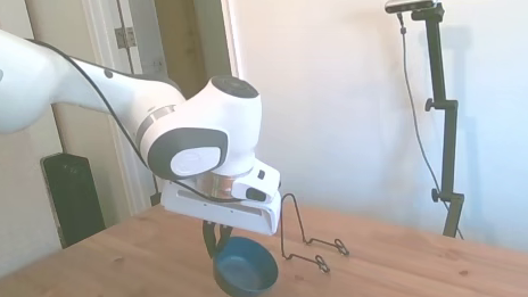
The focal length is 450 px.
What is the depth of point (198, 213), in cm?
73.9
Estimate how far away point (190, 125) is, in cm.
58.0
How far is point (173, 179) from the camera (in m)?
0.60
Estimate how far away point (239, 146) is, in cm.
63.1
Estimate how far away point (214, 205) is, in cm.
72.3
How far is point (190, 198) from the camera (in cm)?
72.6
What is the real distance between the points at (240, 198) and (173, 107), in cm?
17.9
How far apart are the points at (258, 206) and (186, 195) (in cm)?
12.1
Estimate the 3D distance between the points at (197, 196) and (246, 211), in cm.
8.2
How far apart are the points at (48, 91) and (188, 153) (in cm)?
17.9
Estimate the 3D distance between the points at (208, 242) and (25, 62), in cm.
44.5
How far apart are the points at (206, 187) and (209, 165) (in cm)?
8.2
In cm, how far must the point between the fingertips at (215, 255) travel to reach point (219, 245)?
4.2
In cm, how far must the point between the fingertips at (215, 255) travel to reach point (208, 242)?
4.3
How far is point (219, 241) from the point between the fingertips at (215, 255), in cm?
5.0
